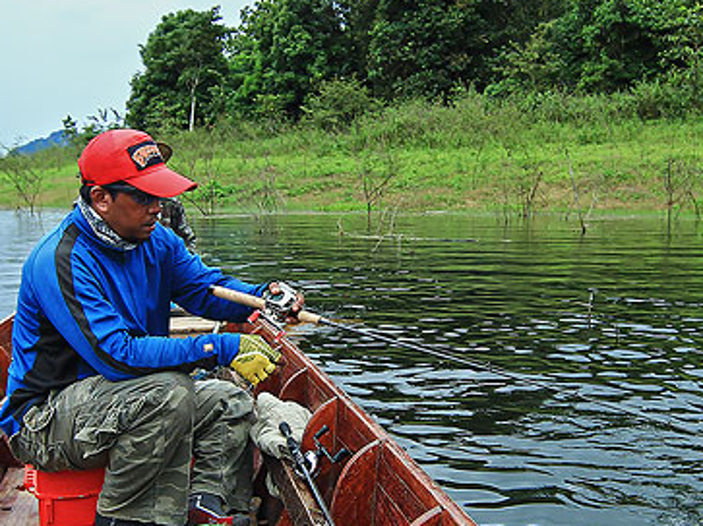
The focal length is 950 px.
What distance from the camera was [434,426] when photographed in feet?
22.0

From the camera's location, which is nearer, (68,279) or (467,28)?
(68,279)

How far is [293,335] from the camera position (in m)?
9.91

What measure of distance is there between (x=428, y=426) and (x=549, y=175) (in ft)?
58.7

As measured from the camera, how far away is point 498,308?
11.0 m

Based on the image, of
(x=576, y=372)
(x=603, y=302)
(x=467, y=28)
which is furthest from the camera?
(x=467, y=28)

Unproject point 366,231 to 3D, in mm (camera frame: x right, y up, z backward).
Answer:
(328, 650, -20131)

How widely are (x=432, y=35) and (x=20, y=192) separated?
691 inches

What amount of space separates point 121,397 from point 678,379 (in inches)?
213

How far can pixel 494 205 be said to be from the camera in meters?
23.3

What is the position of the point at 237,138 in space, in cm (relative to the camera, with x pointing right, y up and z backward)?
(-423, 457, -3564)

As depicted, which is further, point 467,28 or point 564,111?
point 467,28

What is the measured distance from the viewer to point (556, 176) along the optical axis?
2360 cm

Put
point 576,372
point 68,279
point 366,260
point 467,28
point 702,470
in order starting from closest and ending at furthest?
1. point 68,279
2. point 702,470
3. point 576,372
4. point 366,260
5. point 467,28

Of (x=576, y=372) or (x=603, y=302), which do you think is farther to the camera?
(x=603, y=302)

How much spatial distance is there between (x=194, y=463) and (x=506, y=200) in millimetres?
19997

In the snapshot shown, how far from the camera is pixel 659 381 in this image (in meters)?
7.64

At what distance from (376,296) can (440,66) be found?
28.1 m

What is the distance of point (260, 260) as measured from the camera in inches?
627

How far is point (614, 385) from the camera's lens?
756 centimetres

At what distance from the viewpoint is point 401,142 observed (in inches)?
1140

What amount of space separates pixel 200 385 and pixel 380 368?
4603mm

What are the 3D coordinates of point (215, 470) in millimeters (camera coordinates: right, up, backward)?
(-574, -882, -3948)
